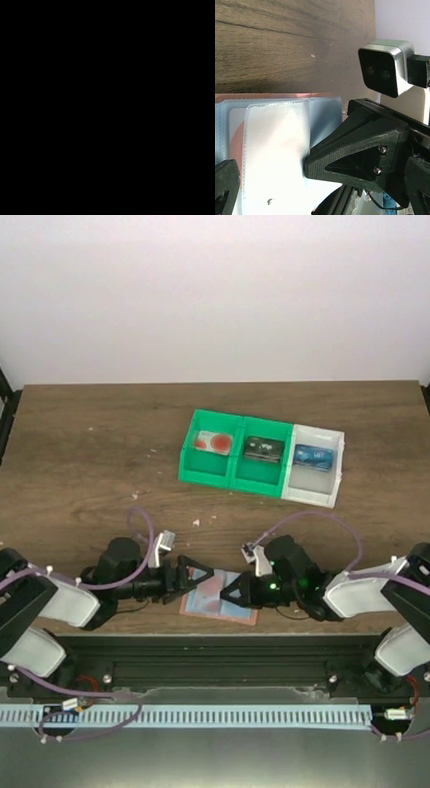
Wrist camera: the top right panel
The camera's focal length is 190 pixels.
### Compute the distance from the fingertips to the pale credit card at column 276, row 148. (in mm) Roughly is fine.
35 mm away.

